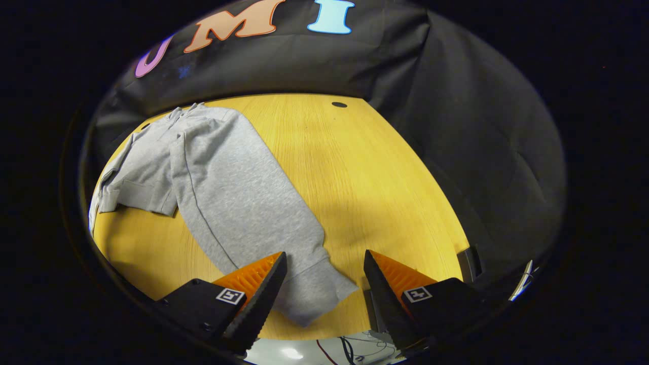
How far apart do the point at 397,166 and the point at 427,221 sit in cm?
14.6

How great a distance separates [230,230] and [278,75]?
62.5 centimetres

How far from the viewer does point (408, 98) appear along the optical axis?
598 mm

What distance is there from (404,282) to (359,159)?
267 millimetres

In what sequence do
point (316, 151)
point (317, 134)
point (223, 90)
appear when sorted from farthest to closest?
1. point (223, 90)
2. point (317, 134)
3. point (316, 151)

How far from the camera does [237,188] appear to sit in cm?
21.5

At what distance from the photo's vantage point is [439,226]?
0.734 feet

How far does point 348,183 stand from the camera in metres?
0.264

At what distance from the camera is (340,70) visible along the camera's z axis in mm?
489

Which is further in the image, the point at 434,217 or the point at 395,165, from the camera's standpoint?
the point at 395,165

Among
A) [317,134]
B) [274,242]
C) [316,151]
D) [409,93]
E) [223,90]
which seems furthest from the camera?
[409,93]

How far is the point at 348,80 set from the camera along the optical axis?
53.3 centimetres

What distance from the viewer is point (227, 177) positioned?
0.738 ft

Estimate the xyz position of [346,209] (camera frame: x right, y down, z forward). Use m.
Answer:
(0.031, 0.037, 0.229)

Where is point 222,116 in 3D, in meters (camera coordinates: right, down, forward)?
(-0.277, -0.213, 0.338)

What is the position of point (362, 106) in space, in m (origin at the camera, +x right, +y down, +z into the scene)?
(0.143, -0.348, 0.545)

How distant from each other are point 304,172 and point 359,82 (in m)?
0.573

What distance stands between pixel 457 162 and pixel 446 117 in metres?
0.219

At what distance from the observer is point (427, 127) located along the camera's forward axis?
1.914 ft

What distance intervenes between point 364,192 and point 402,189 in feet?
0.259

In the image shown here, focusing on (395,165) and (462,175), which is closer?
(395,165)

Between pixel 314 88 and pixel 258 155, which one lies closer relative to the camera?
pixel 258 155

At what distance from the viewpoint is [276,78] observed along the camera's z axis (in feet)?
1.581
